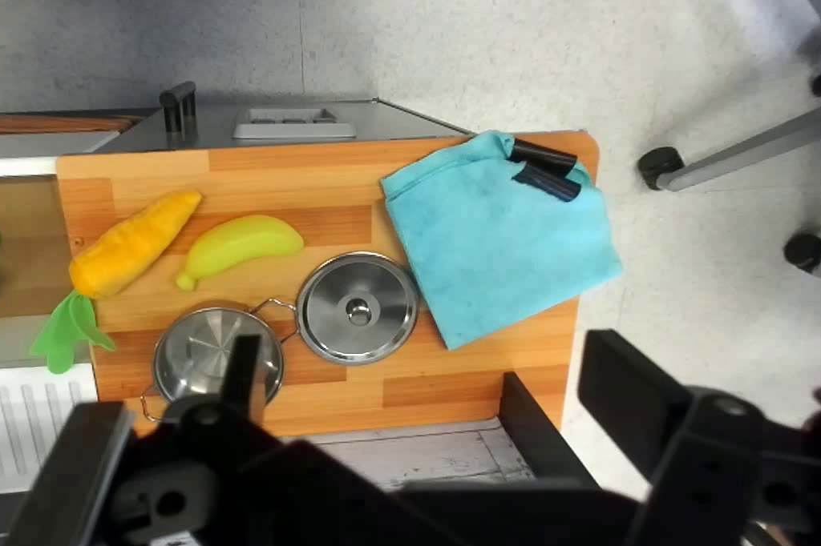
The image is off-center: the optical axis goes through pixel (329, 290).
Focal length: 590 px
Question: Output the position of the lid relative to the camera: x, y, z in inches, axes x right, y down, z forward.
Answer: (0.9, 0.1, 18.1)

